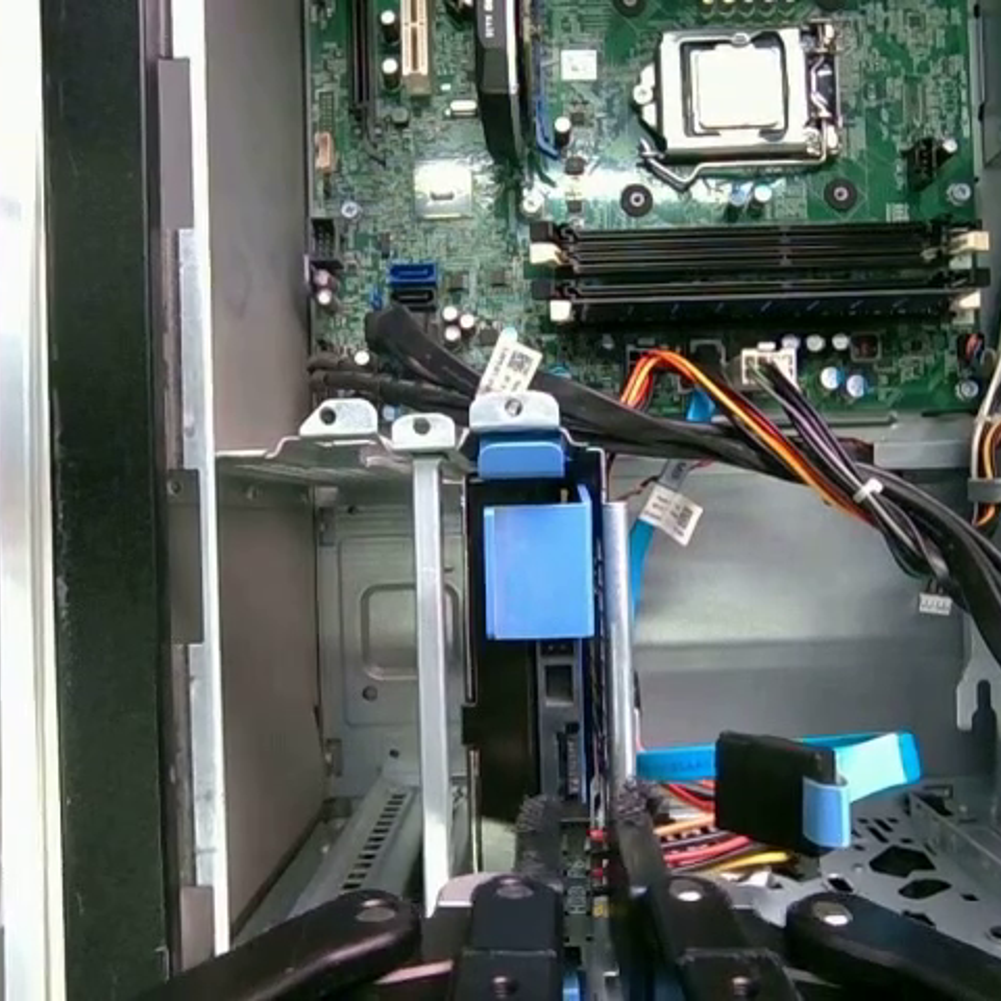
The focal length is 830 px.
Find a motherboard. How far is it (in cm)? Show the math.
Pixel: (718, 182)
Edges: (311, 208), (974, 208)
Size in the image = 974 - 311 = 663 px
Actual size ~ 24.3 cm
Depth = focal length * actual size / size in the image = 830 * 24.3 / 663 = 30.4 cm
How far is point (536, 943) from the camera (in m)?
0.097
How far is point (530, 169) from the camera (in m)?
0.301
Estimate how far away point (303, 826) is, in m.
0.265
